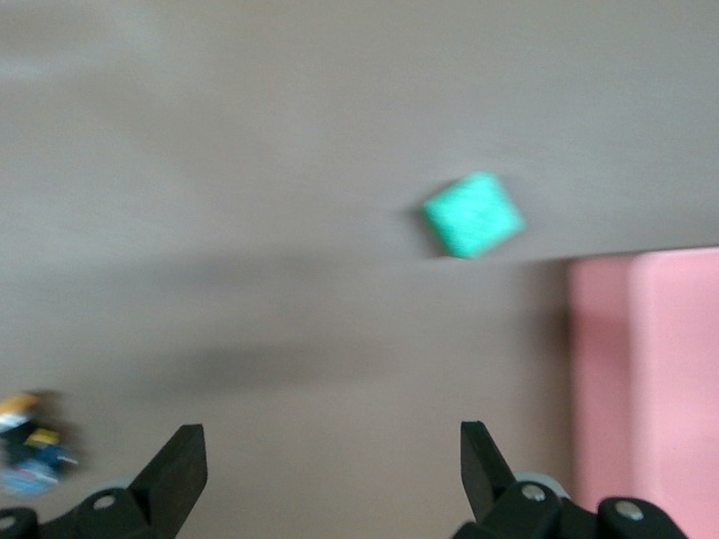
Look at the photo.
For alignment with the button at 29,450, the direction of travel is left.
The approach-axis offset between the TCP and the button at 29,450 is 19 cm.
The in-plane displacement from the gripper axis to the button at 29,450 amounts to 26 cm left and 11 cm down.
